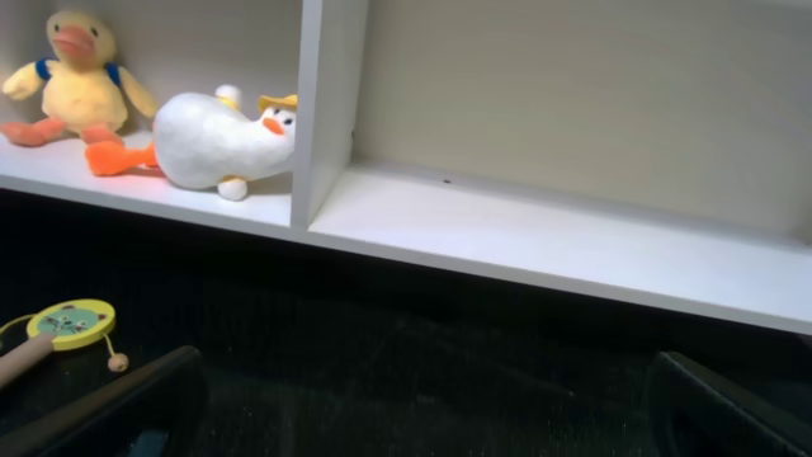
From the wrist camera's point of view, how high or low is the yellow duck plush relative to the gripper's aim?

Just 16 millimetres up.

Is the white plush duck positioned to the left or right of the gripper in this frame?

Should be left.

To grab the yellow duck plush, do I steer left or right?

Left, as far as I can tell.

